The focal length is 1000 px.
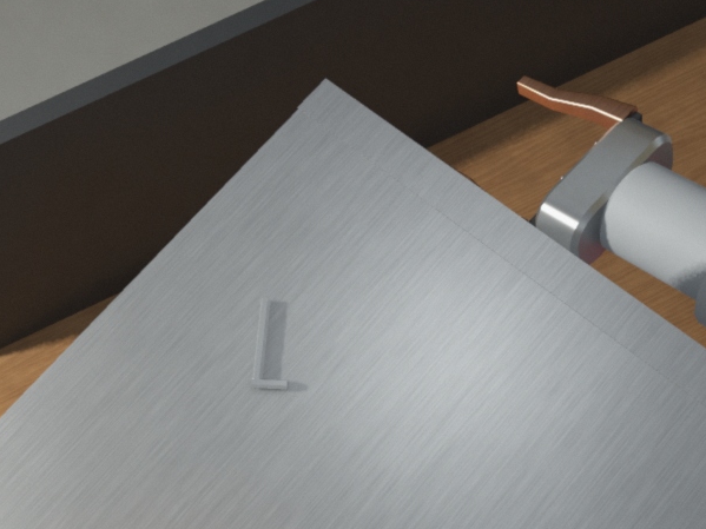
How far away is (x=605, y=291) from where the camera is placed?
0.349 m

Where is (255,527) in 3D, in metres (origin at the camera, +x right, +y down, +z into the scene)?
(-0.032, 0.087, 0.331)

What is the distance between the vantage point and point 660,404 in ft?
1.093

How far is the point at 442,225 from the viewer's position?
0.365 meters

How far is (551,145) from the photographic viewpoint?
3.538 feet

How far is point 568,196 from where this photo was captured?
62.2cm

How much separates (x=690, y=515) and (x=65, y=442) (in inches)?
8.28

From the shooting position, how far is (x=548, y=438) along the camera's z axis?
1.091 ft

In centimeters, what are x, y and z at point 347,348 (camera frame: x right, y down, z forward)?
(-0.2, 2.9, 35.1)

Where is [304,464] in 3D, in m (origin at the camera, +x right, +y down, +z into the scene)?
(-0.016, 0.068, 0.337)

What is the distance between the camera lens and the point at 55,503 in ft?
1.119

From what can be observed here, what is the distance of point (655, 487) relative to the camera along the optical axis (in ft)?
1.061

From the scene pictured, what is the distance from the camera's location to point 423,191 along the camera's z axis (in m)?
0.370

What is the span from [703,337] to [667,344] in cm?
68.8
